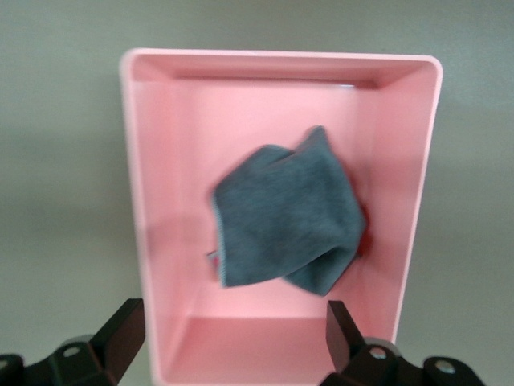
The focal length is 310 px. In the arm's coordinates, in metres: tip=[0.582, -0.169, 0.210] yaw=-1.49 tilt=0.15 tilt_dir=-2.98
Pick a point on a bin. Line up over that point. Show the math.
Bin: at (160, 160)
Going straight down, the gripper lands at: (245, 202)
Error right in the picture ≈ -0.081 m
Error up in the picture ≈ 0.055 m
Picture right, in the arm's axes = (cos(yaw), sin(yaw)) = (cos(-1.49), sin(-1.49)) = (0.081, -0.997)
Picture up, in the arm's axes = (-sin(yaw), cos(yaw)) = (0.997, 0.081)
Move = error right × picture right + error up × picture up = -0.081 × (0.081, -0.997) + 0.055 × (0.997, 0.081) = (0.048, 0.085) m
Goal = tip + move = (0.582, -0.169) + (0.048, 0.085) = (0.630, -0.084) m
Distance to move = √(0.048² + 0.085²) = 0.098 m
Lined up before the move (within 0.02 m)? 0.098 ≥ 0.02, so no
